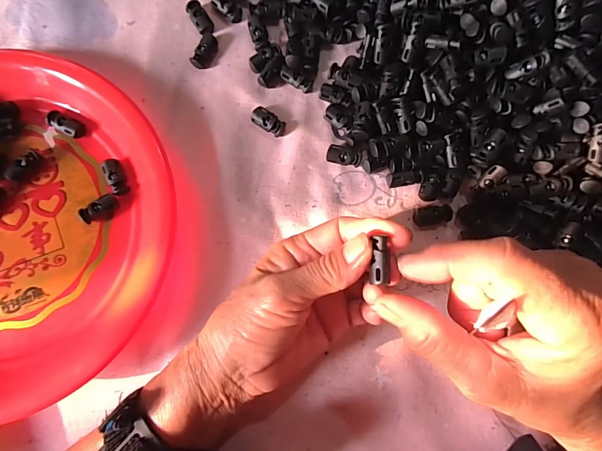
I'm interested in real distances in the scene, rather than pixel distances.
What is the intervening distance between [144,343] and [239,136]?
17.5 centimetres

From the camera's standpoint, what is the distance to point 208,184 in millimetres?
269

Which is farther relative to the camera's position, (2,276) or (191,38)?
(191,38)

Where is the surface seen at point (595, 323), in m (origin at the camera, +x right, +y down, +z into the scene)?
(0.112, 0.038, 0.139)

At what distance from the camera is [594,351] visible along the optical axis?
0.141m

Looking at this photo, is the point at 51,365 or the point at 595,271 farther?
the point at 51,365

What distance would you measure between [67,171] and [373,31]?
0.257m

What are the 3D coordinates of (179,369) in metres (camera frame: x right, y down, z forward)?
(-0.073, 0.087, 0.205)

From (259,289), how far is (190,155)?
133 mm

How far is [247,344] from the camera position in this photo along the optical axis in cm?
19.6

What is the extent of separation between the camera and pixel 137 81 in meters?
0.281

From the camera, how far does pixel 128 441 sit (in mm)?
194

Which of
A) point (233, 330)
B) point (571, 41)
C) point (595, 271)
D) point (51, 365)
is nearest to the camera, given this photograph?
point (595, 271)

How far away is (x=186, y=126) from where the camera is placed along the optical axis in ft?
0.918

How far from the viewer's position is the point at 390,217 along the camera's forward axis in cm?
28.5

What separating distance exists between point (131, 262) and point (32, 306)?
76 mm

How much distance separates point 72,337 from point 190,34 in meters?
0.254

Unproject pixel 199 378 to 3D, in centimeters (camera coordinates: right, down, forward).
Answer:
(-6.0, 9.1, 20.3)

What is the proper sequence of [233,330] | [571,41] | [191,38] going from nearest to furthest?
[233,330] → [571,41] → [191,38]

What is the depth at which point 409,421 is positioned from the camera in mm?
259

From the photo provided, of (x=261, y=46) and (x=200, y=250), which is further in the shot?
(x=261, y=46)

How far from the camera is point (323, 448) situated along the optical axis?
250 mm

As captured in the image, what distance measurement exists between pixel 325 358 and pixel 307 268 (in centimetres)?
10.0
